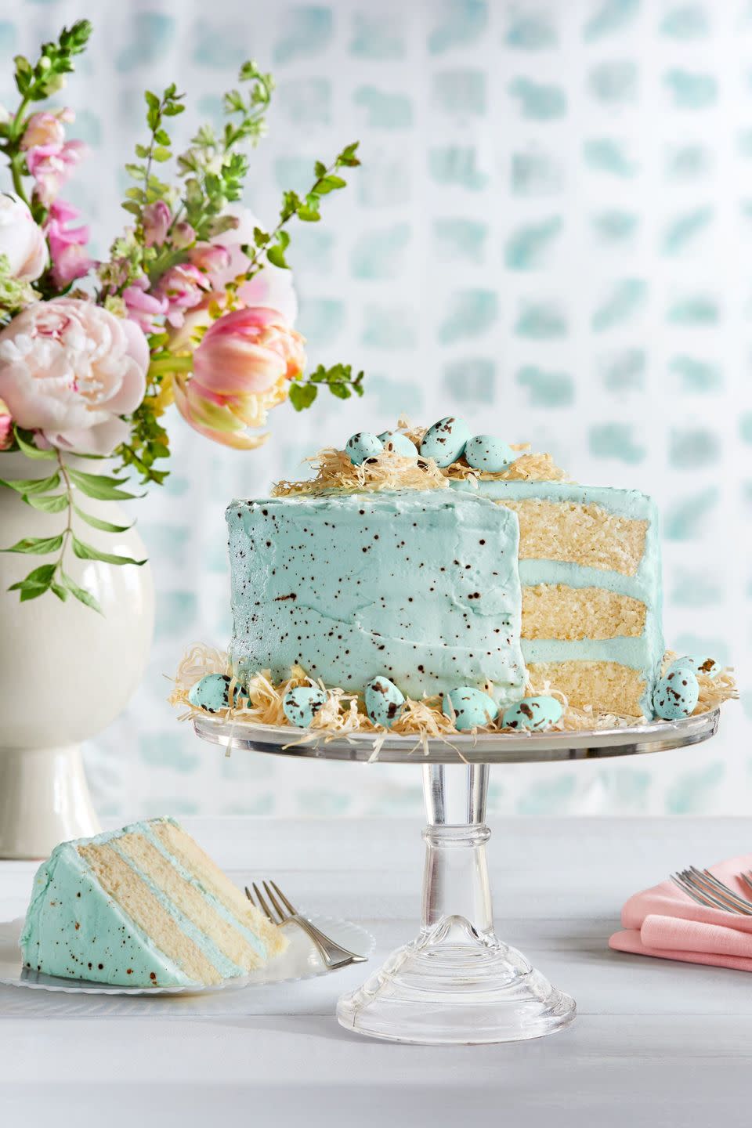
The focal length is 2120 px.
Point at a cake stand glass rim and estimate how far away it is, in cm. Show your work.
Pixel: (459, 745)
Endpoints: (202, 735), (716, 731)
Size in pixels = √((716 - 202)² + (735 - 731)²) = 514 px
Physical size ≈ 23.0 cm
Distance from the camera = focal length × physical size / size in pixels = 2120 × 23.0 / 514 = 94.9 cm
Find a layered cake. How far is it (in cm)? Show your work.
Pixel: (448, 598)
Endpoints: (231, 589), (732, 679)
Size in pixels = √((732 - 231)² + (679 - 589)²) = 509 px
Physical size ≈ 24.8 cm
Distance from the camera = focal length × physical size / size in pixels = 2120 × 24.8 / 509 = 103.3 cm
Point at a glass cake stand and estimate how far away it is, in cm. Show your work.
Pixel: (454, 876)
Endpoints: (446, 1043), (468, 737)
Size in pixels = √((468 - 446)² + (1043 - 737)²) = 307 px
Physical size ≈ 14.4 cm
Distance from the camera = focal length × physical size / size in pixels = 2120 × 14.4 / 307 = 99.4 cm
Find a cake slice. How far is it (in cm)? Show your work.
Pixel: (142, 912)
Endpoints: (32, 899), (277, 928)
Size in pixels = √((277 - 32)² + (928 - 899)²) = 247 px
Physical size ≈ 12.0 cm
Distance from the camera = focal length × physical size / size in pixels = 2120 × 12.0 / 247 = 103.0 cm
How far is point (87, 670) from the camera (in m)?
1.27
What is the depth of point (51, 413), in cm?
117.3
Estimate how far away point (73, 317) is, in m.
1.16
